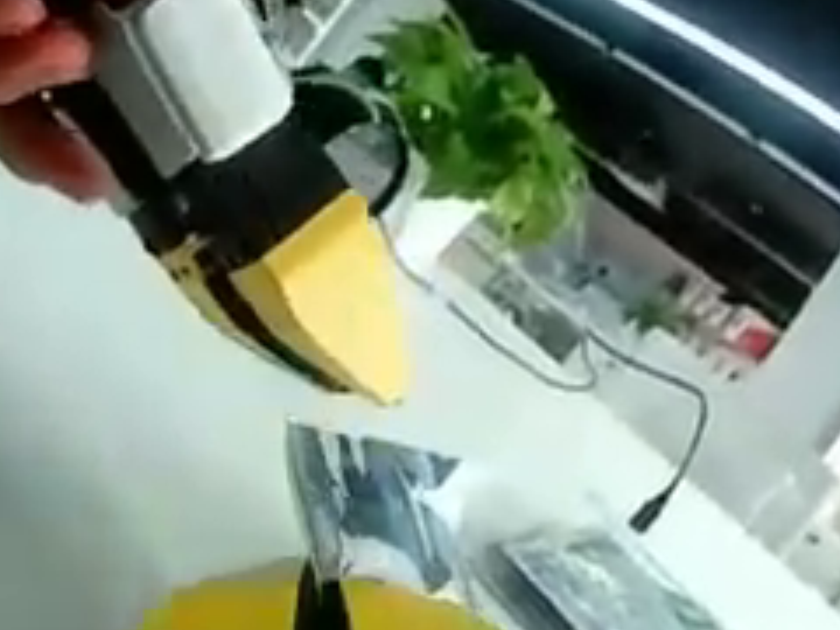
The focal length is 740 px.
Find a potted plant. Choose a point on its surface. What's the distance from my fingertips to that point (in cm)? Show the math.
Where the fingertips would meet: pixel (415, 513), depth ≈ 12.8 cm
Potted plant: pixel (477, 117), depth ≈ 92.1 cm
Forward = object depth − fingertip depth = 92.1 − 12.8 = 79.3 cm
Right of the fingertips ≈ 14.5 cm
Down from the fingertips ≈ -17.4 cm
Distance = √(forward² + right² + down²) = √(79.3² + 14.5² + (-17.4)²) = 82.5 cm
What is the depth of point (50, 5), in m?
0.142
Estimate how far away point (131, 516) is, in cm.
18.0
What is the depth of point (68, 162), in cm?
16.8
